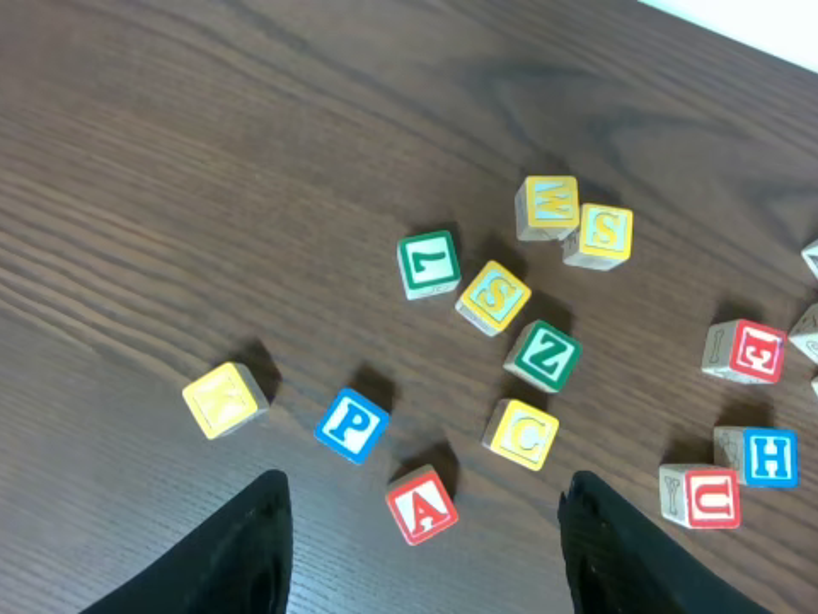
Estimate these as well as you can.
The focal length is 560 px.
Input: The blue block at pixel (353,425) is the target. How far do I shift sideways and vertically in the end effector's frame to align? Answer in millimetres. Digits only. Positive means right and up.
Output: [-36, -112]
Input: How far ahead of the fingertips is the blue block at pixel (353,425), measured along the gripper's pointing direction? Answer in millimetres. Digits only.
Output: 165
